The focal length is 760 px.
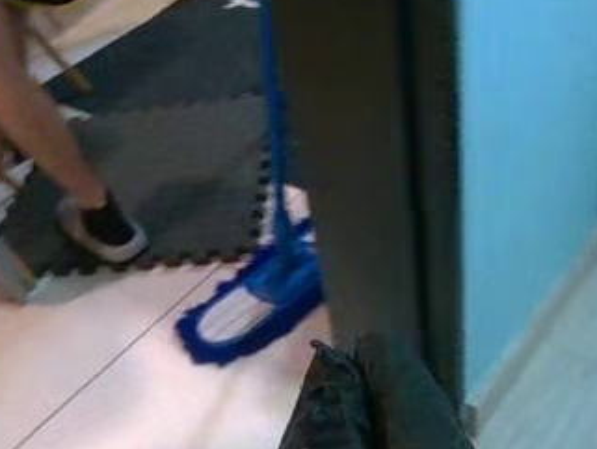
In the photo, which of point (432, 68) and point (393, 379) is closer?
point (393, 379)

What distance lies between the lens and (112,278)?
51.18 inches

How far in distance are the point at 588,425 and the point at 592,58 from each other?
44.7 centimetres

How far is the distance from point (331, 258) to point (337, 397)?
0.789 meters

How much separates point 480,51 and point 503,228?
9.34 inches

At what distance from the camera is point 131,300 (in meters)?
1.249

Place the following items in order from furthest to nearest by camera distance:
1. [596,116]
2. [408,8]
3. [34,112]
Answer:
[34,112] → [596,116] → [408,8]

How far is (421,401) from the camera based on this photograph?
0.260 ft

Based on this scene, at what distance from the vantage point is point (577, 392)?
99.2cm

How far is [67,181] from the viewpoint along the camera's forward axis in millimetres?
1254

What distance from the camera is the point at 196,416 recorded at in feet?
3.440

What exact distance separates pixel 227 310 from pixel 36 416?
328 mm

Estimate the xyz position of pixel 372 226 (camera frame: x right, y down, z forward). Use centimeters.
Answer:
(7.7, 0.3, 79.3)

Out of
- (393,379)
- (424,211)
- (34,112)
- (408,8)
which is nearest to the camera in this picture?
(393,379)

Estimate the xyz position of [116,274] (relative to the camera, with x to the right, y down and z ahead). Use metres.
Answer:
(-0.315, 0.087, 1.304)

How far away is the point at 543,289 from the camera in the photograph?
102.6cm

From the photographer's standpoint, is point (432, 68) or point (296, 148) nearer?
point (432, 68)

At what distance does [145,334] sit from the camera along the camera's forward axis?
1186 mm

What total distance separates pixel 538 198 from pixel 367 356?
0.838 m

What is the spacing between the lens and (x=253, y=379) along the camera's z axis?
108.7cm

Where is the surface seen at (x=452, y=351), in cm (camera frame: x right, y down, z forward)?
(17.4, 14.3, 85.5)

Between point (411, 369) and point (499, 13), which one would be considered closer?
point (411, 369)

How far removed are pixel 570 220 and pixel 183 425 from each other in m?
0.592
